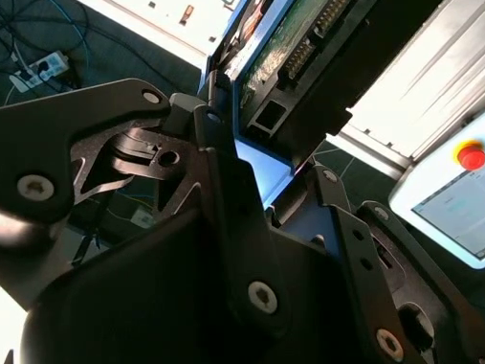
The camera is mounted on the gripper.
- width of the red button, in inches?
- 1.3 inches.
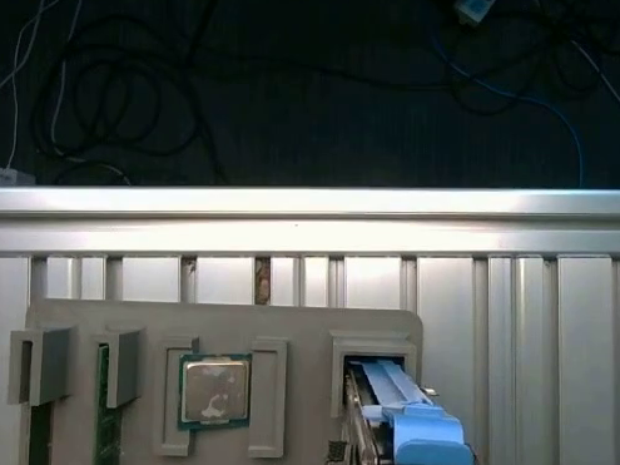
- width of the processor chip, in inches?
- 1.3 inches.
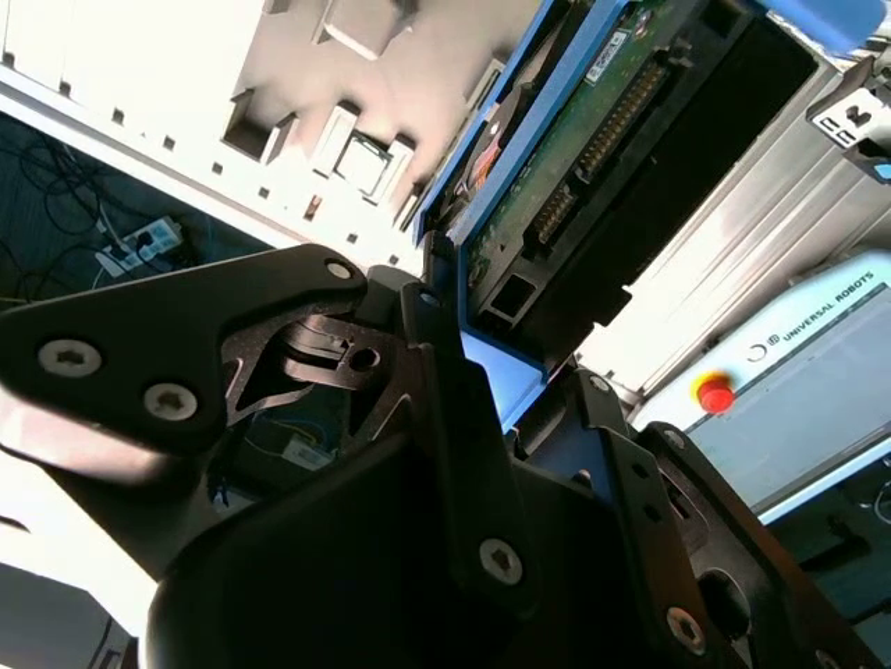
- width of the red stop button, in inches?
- 1.1 inches.
